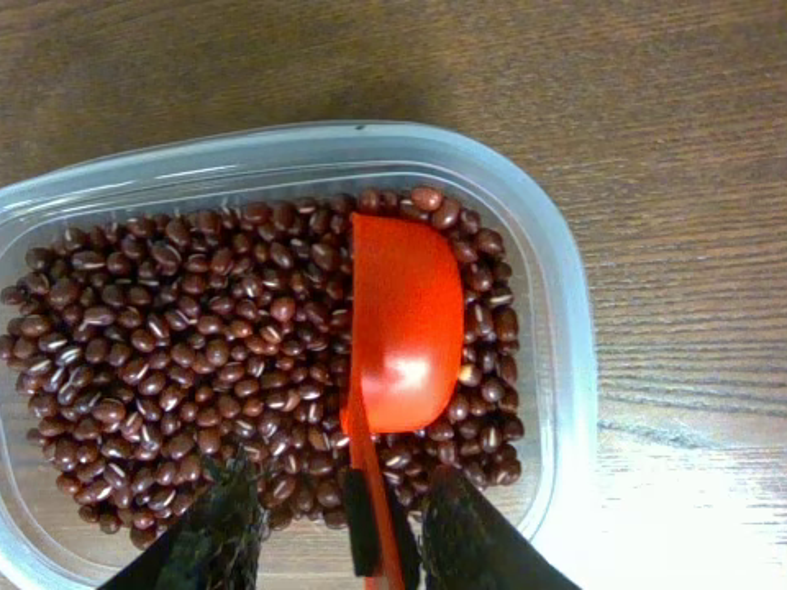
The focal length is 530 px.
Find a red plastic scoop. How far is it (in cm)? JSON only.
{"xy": [405, 267], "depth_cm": 13.5}
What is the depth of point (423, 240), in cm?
13.7
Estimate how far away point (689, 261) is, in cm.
17.2
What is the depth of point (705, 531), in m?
0.184
